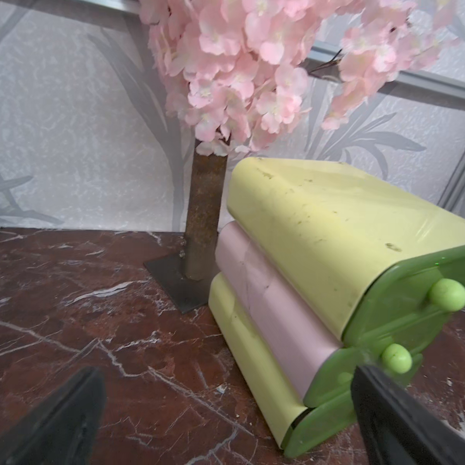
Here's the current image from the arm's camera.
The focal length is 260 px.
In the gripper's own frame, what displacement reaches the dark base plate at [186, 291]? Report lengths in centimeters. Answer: Left 6.8 centimeters, down 19.3 centimeters, forward 28.4 centimeters
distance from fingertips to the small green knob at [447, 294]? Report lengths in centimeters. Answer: 19.5 centimeters
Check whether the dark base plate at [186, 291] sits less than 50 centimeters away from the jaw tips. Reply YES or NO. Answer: YES
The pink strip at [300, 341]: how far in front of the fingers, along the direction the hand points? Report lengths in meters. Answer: 0.094 meters
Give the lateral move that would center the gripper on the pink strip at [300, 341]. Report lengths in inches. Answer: Right 2.4 inches
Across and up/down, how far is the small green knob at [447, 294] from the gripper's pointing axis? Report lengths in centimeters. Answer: Right 16.7 centimeters, down 4.1 centimeters
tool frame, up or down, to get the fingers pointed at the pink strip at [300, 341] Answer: Down
